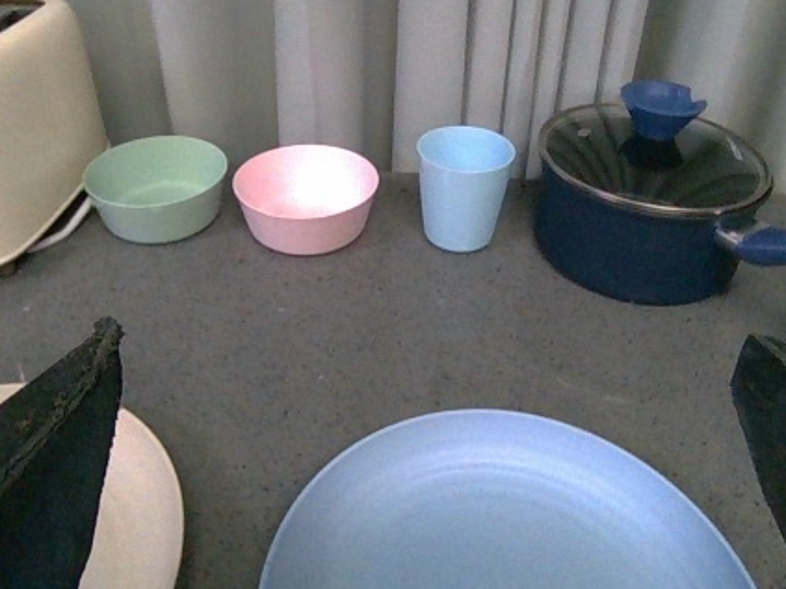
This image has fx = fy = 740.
fingertip approach offset of the light blue plate near column 465, row 515 (m):
0.170
planar TCP move to the light blue plate near column 465, row 515 (m):
0.046 to the right, then 0.268 down
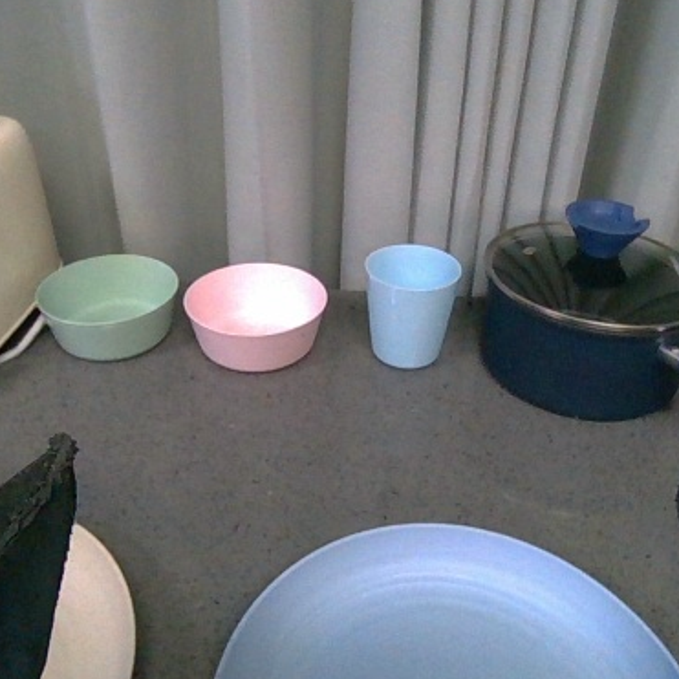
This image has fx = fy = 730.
fingertip approach offset of the light blue plate near column 407, row 628 (m):
0.170
planar TCP move to the light blue plate near column 407, row 628 (m):
0.042 to the right, then 0.267 down
